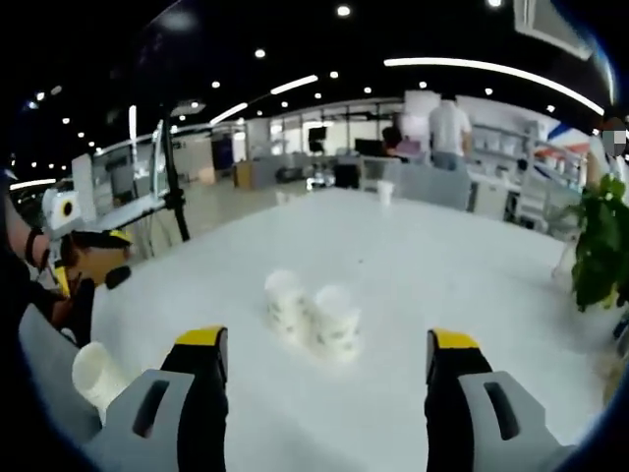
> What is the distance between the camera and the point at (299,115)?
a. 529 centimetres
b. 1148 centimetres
a
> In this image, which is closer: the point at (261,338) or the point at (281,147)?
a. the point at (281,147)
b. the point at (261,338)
b
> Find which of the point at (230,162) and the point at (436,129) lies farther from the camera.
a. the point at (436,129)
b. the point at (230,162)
b
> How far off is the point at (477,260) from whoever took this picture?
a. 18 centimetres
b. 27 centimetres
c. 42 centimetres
c
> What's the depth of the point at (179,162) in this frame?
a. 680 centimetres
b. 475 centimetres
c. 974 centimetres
b
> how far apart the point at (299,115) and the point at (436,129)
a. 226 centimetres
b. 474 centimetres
b
